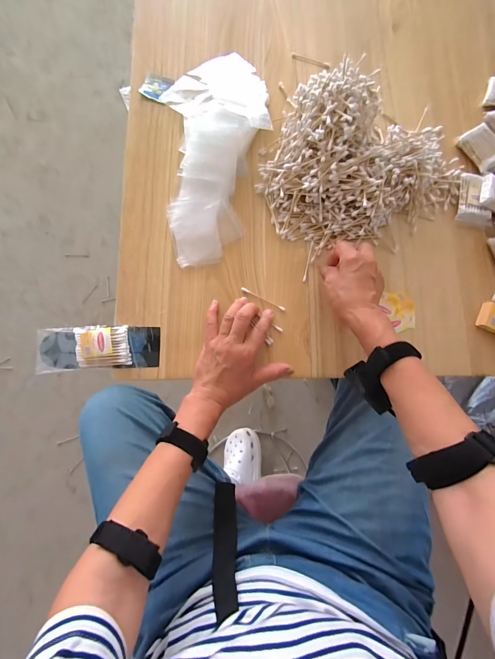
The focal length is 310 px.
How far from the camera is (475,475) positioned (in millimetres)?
261

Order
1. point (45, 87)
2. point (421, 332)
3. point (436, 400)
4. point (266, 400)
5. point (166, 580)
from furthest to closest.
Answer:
point (45, 87), point (266, 400), point (421, 332), point (166, 580), point (436, 400)

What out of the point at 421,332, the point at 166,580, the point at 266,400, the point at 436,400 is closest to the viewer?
the point at 436,400

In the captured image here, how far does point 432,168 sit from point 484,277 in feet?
0.633

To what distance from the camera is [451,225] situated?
0.506m

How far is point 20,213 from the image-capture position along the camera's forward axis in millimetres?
980

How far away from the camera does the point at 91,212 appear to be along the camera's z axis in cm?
100.7

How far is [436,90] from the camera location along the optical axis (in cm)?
55.8

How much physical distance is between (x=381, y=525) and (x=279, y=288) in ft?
1.158

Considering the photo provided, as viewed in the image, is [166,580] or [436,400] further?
[166,580]

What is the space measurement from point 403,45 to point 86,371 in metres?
1.070

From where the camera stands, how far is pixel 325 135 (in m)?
0.445

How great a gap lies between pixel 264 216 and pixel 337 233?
12.0 centimetres

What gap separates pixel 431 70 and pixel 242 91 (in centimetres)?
35.8

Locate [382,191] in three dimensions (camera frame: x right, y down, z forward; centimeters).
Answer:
(20.5, -21.0, 46.3)

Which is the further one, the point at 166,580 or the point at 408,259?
the point at 408,259

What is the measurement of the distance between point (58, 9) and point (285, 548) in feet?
5.827

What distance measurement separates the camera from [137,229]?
1.577ft

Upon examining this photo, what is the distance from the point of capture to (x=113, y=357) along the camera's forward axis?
0.443 metres

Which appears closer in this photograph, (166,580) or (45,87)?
(166,580)

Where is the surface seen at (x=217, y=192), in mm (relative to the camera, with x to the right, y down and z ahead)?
(-48, -216, 482)

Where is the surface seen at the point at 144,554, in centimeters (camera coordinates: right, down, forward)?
(-9.4, 20.5, 27.8)

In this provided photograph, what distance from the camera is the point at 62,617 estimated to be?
0.232 m
